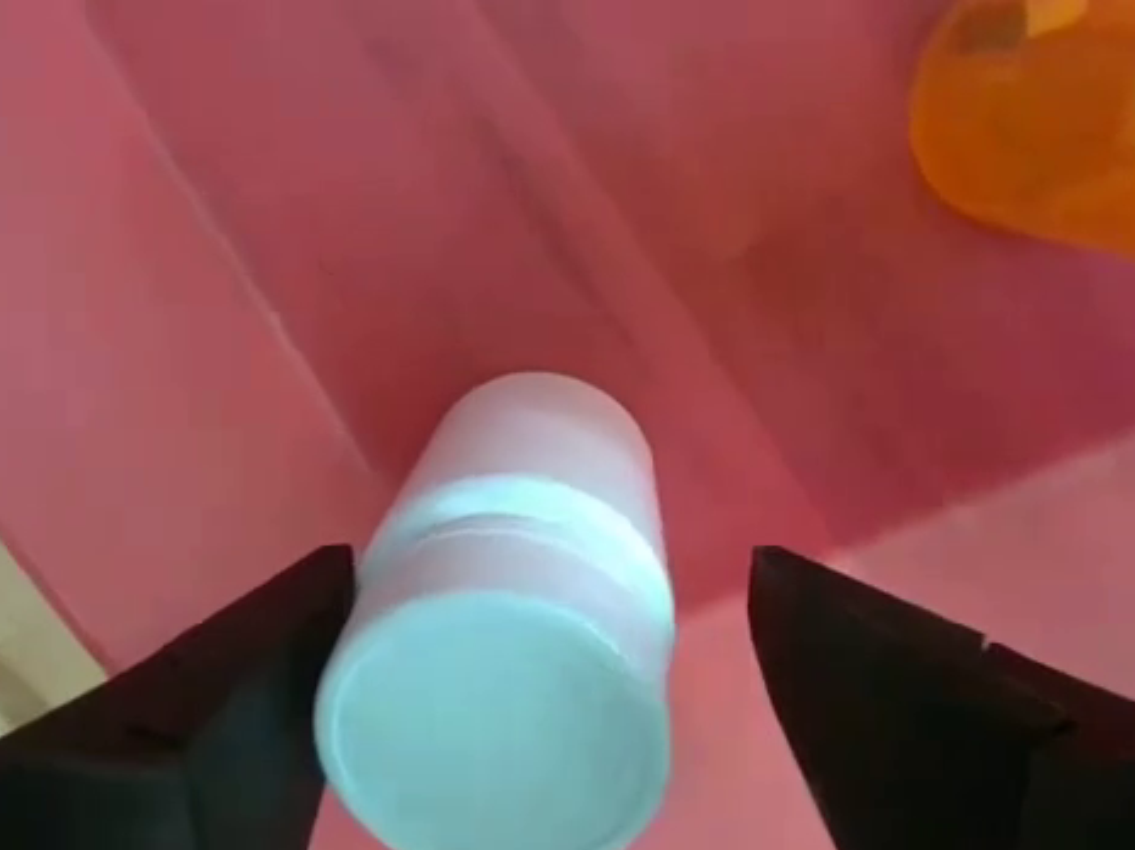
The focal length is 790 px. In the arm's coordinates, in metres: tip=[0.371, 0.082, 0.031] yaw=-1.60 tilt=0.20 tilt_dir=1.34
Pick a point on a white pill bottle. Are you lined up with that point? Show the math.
White pill bottle: at (512, 619)
Where the gripper would land: (568, 575)
Gap right in the image ≈ -0.002 m
Gap up in the image ≈ 0.012 m (measured in the arm's xy plane; from this camera angle, the point appears below the landing spot)
Image right, in the arm's axes = (cos(yaw), sin(yaw)) = (cos(-1.60), sin(-1.60)) = (-0.029, -1.000)
Image up, in the arm's axes = (-sin(yaw), cos(yaw)) = (1.000, -0.029)
Move = gap right × image right + gap up × image up = -0.002 × (-0.029, -1.000) + 0.012 × (1.000, -0.029) = (0.012, 0.002) m
New position = tip + move = (0.371, 0.082) + (0.012, 0.002) = (0.383, 0.084) m
Length of the move = √(0.012² + 0.002²) = 0.012 m
Lined up (within 0.02 m)? 0.012 < 0.02, so yes
